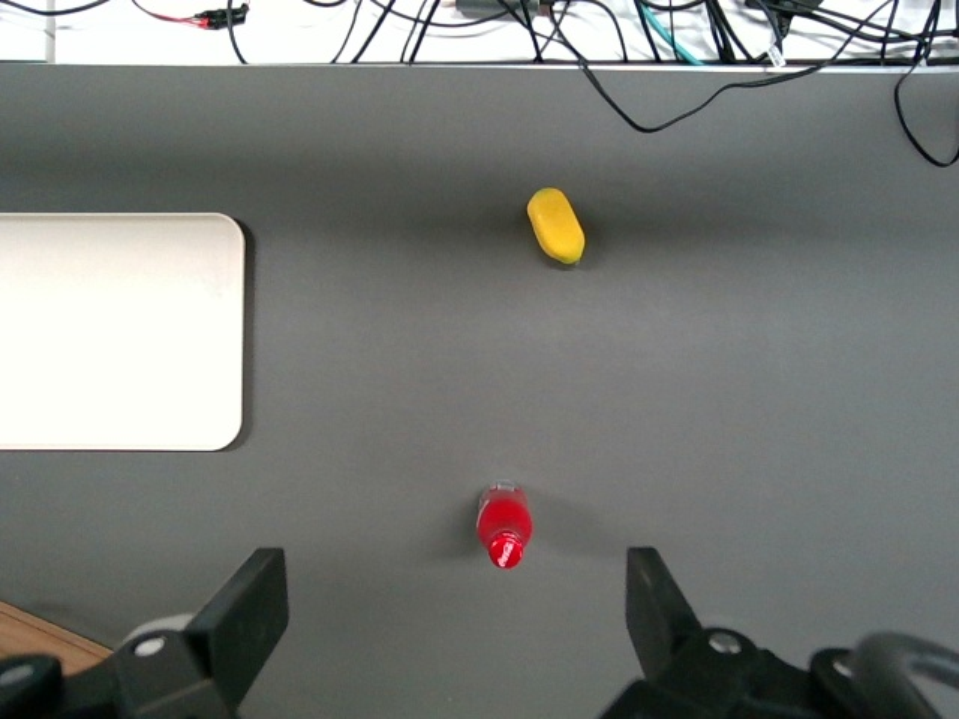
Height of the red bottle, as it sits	0.196 meters
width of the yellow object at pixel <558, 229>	0.047 meters
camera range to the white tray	0.650 meters
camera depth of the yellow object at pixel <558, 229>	0.608 meters
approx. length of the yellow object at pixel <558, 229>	0.084 meters
